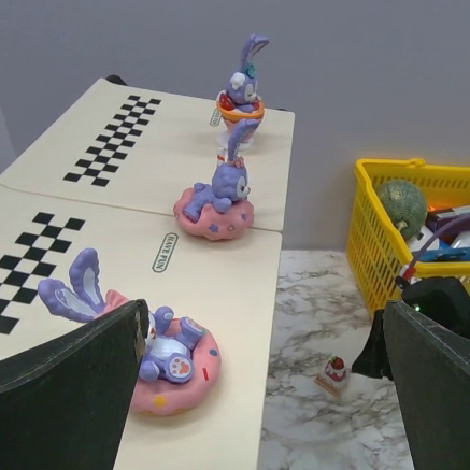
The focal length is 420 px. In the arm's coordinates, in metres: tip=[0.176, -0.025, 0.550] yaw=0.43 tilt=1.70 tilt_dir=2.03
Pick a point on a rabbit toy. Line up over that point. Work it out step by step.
Rabbit toy: pixel (166, 360)
Going straight down, the gripper lands at: (237, 448)
Error right in the image ~ -0.043 m
Error up in the image ~ 0.033 m
Image right, in the arm's axes = (cos(yaw), sin(yaw)) = (cos(0.43), sin(0.43)) = (0.909, 0.417)
Image up, in the arm's axes = (-sin(yaw), cos(yaw)) = (-0.417, 0.909)
Move = error right * image right + error up * image up = -0.043 * (0.909, 0.417) + 0.033 * (-0.417, 0.909) = (-0.053, 0.012) m
Target = tip + move = (0.176, -0.025) + (-0.053, 0.012) = (0.123, -0.013) m
Distance to move = sqrt((-0.053)**2 + 0.012**2) = 0.054 m
Lined up before the move (within 0.02 m)? 0.054 >= 0.02, so no
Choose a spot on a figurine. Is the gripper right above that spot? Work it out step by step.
Figurine: pixel (240, 104)
Going straight down, the gripper lands at: (237, 448)
Error right in the image ~ -0.027 m
Error up in the image ~ 0.310 m
Image right, in the arm's axes = (cos(yaw), sin(yaw)) = (cos(0.43), sin(0.43)) = (0.909, 0.417)
Image up, in the arm's axes = (-sin(yaw), cos(yaw)) = (-0.417, 0.909)
Move = error right * image right + error up * image up = -0.027 * (0.909, 0.417) + 0.310 * (-0.417, 0.909) = (-0.154, 0.271) m
Target = tip + move = (0.176, -0.025) + (-0.154, 0.271) = (0.022, 0.246) m
Distance to move = sqrt((-0.154)**2 + 0.271**2) = 0.312 m
Lined up (within 0.02 m)? 0.312 >= 0.02, so no
